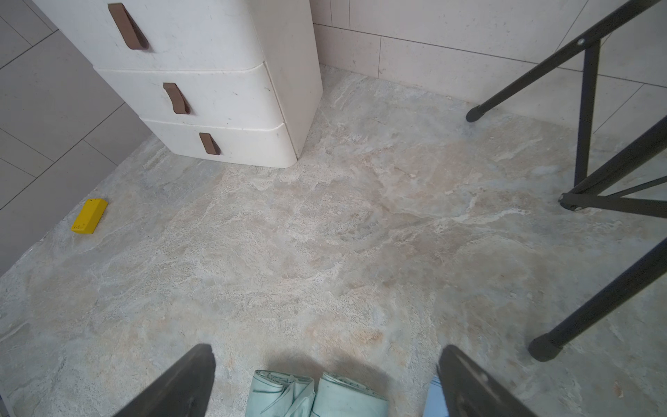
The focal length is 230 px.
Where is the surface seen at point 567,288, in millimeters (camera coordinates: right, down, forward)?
(270, 70, 258)

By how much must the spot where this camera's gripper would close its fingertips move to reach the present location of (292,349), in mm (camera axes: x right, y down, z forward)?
(-38, 93, 183)

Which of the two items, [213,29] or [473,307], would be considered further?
[473,307]

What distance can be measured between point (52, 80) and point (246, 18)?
1.545ft

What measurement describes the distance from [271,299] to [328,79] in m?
0.412

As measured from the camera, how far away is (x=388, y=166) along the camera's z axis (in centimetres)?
36.6

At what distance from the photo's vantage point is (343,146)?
0.400 m

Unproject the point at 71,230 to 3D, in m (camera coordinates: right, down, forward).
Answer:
(-0.450, 0.016, 0.415)

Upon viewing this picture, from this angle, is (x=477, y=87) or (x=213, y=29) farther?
(x=477, y=87)

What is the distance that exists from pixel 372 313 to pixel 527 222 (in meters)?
0.224

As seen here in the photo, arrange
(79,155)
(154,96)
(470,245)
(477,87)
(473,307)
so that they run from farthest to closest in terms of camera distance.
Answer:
(79,155), (477,87), (154,96), (470,245), (473,307)

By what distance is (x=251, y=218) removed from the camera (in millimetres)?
372

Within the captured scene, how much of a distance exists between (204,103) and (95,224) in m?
0.310

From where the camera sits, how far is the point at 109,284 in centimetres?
36.4

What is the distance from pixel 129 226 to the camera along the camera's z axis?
1.350ft

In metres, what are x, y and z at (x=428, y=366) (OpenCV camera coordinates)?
(0.112, 0.145, 0.249)

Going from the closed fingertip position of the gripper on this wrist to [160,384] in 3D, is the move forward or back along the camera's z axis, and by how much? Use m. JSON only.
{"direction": "back", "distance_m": 0.025}

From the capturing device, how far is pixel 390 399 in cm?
24.2

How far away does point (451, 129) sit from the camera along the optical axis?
1.228ft

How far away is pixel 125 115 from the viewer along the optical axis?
0.532m

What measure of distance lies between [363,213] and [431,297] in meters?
0.133

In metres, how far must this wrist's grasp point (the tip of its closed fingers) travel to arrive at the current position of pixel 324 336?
0.200

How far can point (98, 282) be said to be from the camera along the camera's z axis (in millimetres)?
369

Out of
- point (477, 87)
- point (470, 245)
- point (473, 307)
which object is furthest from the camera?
point (477, 87)

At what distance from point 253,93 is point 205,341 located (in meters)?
0.300

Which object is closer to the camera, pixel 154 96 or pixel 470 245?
pixel 470 245

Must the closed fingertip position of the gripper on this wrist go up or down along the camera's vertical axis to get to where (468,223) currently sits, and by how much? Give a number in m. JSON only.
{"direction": "up", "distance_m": 0.047}
